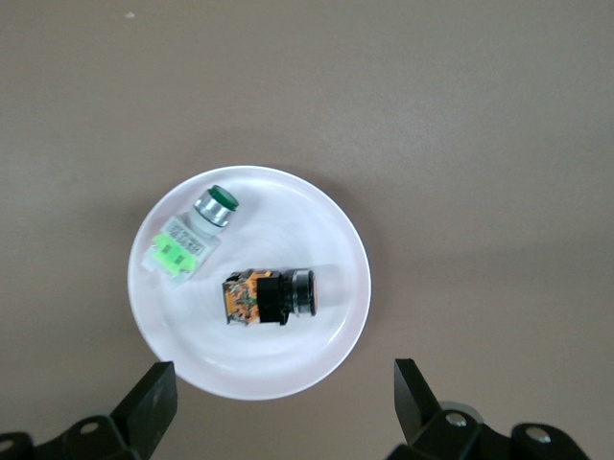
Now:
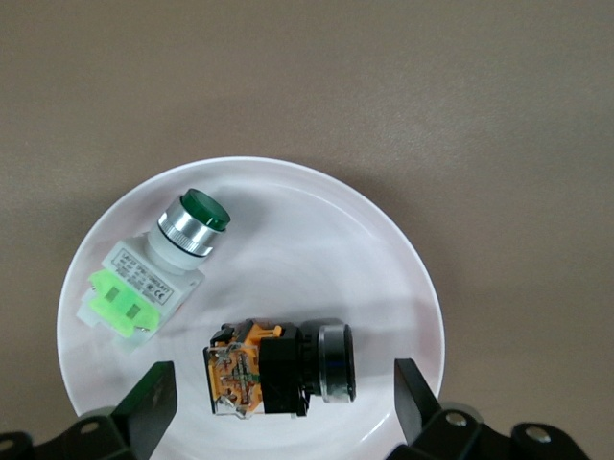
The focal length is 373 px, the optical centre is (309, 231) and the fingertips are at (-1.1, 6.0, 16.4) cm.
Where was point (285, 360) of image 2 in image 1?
[272, 289]
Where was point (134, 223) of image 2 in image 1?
[178, 206]
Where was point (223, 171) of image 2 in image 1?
[234, 174]
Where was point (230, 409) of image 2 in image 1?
[238, 321]
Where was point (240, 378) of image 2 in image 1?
[244, 301]
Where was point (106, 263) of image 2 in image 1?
[163, 229]
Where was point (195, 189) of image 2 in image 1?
[217, 185]
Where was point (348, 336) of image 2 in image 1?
[311, 277]
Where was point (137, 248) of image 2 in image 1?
[182, 221]
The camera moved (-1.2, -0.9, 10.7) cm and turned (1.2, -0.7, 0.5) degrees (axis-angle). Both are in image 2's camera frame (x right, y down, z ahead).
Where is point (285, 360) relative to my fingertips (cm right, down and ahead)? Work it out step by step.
In image 1: (272, 289)
Lens distortion: small
Without the rotation = (272, 289) rotated by (-1.2, 0.7, -0.5) degrees = (277, 297)
Shift in y = 297 - 360 = -63 px
Pixels from centre = 297 - 231 = 66 px
Depth = (focal length * move down - pixels from centre * move ahead) / shift = (373 * (-0.9) - 66 * 10.7) / (-63) = (-335.7 - 706.2) / (-63) = -1041.9 / (-63) = 16.5 cm
Right of the camera = (x - centre x) * depth / focal length = (285 - 309) * 16.5 / 373 = -1.1 cm
Down from the camera = (y - centre y) * depth / focal length = (360 - 231) * 16.5 / 373 = 5.7 cm
Offset = (right, down, depth) - fingertips = (-1.1, 5.7, 16.5) - (-1.1, 6.0, 16.4) = (0.0, -0.3, 0.1) cm
Is that point where the fingertips would close? yes
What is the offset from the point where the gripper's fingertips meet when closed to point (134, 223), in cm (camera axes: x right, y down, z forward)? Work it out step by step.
In image 1: (178, 206)
Lens distortion: small
Without the rotation = (178, 206) rotated by (-1.2, 0.7, -0.5) degrees = (183, 215)
Shift in x = 183 - 134 = 49 px
Pixels from centre = 183 - 309 = -126 px
Depth = (focal length * move right - pixels from centre * move ahead) / shift = (373 * (-1.2) - (-126) * 10.7) / 49 = (-447.6 - (-1348.2)) / 49 = 900.6 / 49 = 18.4 cm
Right of the camera = (x - centre x) * depth / focal length = (134 - 309) * 18.4 / 373 = -8.6 cm
Down from the camera = (y - centre y) * depth / focal length = (223 - 231) * 18.4 / 373 = -0.4 cm
Offset = (right, down, depth) - fingertips = (-8.6, -0.4, 18.4) - (-1.1, 6.0, 16.4) = (-7.5, -6.4, 2.0) cm
Is that point where the fingertips would close? no
